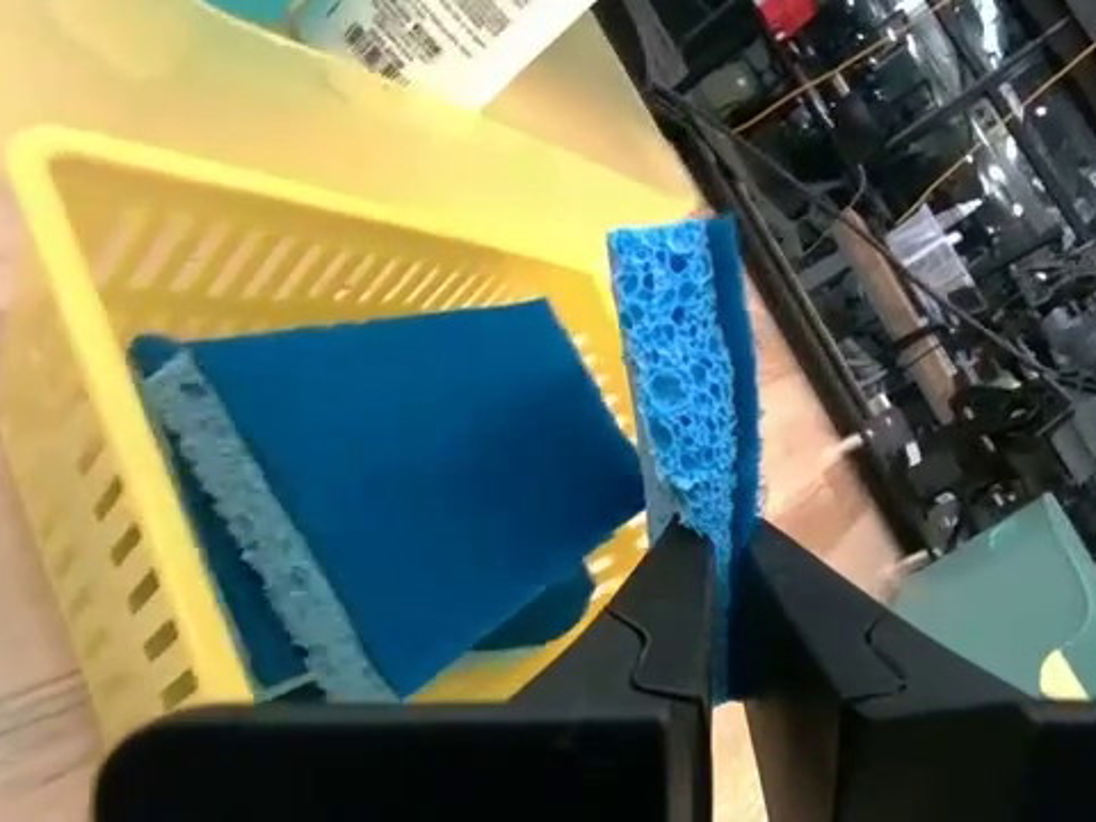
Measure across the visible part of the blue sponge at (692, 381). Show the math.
Physical size ≈ 4.7 cm
Edge pixels: (670, 228), (726, 607)
Apparent size = √((726 − 670)² + (607 − 228)²) = 383 px
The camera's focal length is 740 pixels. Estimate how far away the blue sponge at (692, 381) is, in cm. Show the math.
Distance = focal length × physical size / apparent size = 740 × 4.7 / 383 = 9.1 cm
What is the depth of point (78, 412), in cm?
10.3
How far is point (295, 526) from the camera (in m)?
0.111
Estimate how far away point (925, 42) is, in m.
4.154
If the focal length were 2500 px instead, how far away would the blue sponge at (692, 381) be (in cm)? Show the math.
Distance = focal length × physical size / apparent size = 2500 × 4.7 / 383 = 30.7 cm
